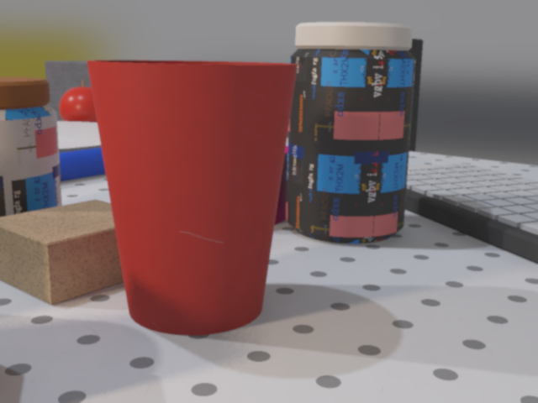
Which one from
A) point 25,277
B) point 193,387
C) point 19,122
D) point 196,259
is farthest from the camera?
point 19,122

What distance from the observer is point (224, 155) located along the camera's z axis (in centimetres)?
23.7

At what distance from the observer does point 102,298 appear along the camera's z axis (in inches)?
11.69

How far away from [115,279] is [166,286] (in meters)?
0.07

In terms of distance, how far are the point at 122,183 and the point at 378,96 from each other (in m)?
0.18

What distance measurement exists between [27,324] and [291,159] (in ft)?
0.63

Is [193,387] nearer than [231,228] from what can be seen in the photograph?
Yes

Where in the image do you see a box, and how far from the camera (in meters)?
(60, 251), 0.286 meters

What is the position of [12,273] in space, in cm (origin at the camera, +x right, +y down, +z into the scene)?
(-12.5, 3.5, 30.7)

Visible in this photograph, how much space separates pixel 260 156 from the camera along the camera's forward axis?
0.25 metres

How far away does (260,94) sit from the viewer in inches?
9.31

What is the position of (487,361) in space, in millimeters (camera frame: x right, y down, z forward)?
(84, 62, 243)

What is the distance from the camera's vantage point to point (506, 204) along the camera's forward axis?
1.403ft

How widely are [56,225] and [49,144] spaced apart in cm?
7.5

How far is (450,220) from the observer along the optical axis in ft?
1.40

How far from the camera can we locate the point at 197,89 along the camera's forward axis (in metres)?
0.23

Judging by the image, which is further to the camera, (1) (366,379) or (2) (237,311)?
(2) (237,311)

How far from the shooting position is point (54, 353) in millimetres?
242
